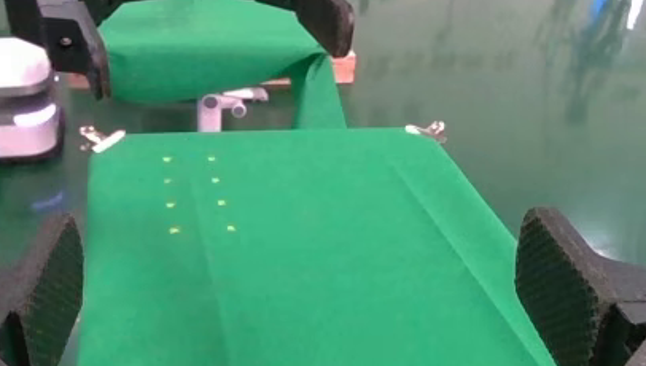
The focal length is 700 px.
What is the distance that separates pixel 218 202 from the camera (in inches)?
38.38

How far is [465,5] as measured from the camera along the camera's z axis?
338.5 cm

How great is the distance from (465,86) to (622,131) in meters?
0.563

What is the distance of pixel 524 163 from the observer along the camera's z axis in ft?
7.412

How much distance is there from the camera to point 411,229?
950mm

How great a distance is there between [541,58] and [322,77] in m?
1.669

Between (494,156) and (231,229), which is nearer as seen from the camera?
(231,229)

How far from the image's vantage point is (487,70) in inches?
110.82

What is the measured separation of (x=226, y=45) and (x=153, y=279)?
76.8 cm

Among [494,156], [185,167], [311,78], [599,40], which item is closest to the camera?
[185,167]

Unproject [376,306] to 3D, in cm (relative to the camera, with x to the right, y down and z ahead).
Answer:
(6.0, 14.4, 81.7)

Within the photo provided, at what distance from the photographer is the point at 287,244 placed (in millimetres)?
905

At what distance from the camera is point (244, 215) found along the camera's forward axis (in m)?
0.949

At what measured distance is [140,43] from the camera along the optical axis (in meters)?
1.452

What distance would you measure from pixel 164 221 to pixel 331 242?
0.227m

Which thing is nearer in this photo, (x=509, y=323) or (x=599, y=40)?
(x=509, y=323)

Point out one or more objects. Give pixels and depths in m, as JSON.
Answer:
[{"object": "bare green counter", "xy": [295, 328], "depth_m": 0.776}]

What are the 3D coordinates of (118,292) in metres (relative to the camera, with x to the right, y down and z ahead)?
(-0.243, 0.129, 0.800)
